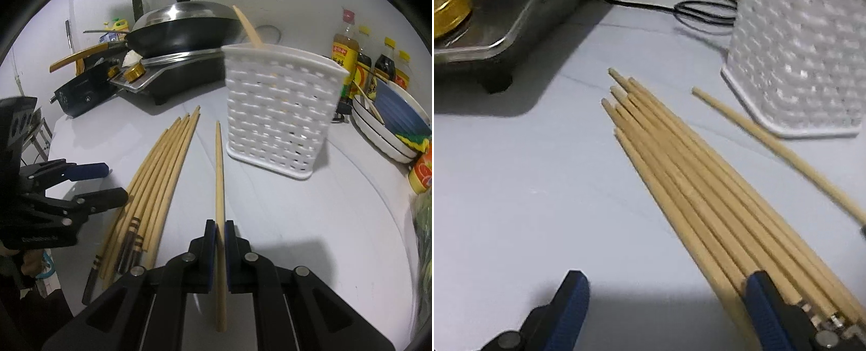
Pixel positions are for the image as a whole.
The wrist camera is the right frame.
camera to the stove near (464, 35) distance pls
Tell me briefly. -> I'd say 15.3 centimetres.
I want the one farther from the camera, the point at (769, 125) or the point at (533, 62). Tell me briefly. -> The point at (533, 62) is the more distant one.
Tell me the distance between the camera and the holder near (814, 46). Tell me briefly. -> The camera is 15.0 centimetres from the holder near (814, 46).
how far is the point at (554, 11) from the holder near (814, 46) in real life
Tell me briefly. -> I get 21.6 centimetres.
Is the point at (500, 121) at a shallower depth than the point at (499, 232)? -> no
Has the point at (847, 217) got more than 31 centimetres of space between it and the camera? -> no
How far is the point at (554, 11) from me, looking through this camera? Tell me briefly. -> 24.7 centimetres, roughly.
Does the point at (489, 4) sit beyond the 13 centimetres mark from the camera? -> yes
